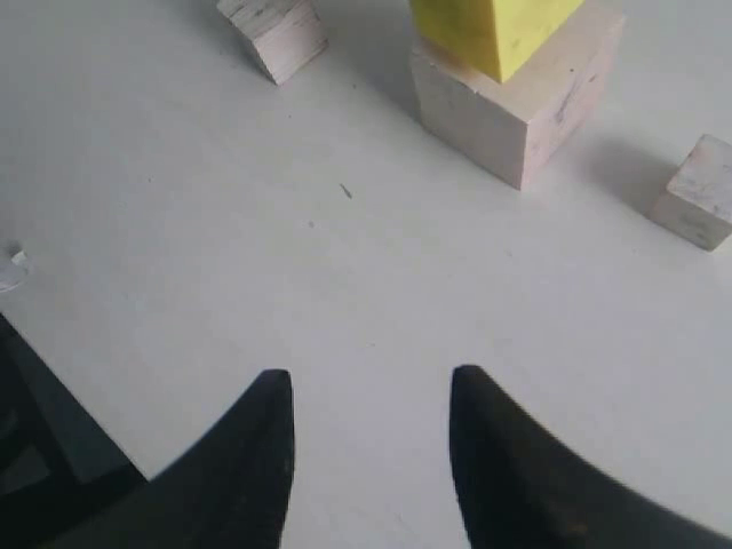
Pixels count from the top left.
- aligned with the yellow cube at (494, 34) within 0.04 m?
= no
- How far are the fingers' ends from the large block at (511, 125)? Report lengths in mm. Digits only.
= 215
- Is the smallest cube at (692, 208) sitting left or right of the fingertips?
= right
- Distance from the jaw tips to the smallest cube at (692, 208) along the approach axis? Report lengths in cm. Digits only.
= 18.0
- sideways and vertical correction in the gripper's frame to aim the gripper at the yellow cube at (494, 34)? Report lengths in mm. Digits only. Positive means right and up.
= [57, 76]
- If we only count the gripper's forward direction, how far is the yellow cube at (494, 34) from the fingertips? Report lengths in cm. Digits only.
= 16.3
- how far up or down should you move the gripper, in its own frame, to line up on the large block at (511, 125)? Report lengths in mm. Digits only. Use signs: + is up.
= 33
